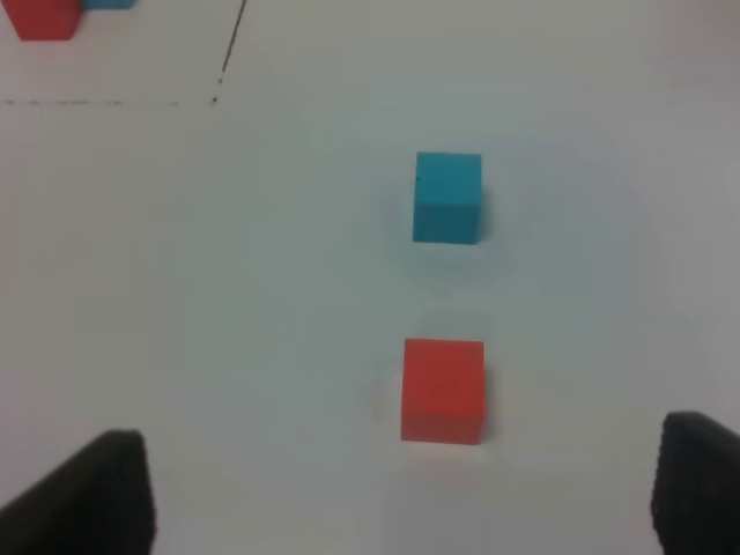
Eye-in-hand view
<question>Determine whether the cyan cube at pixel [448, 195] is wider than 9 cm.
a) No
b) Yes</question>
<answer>a) No</answer>
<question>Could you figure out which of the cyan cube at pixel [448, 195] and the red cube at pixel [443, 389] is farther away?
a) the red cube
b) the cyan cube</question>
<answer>b) the cyan cube</answer>
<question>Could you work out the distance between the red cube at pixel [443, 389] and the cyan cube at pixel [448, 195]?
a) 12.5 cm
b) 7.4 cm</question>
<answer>a) 12.5 cm</answer>
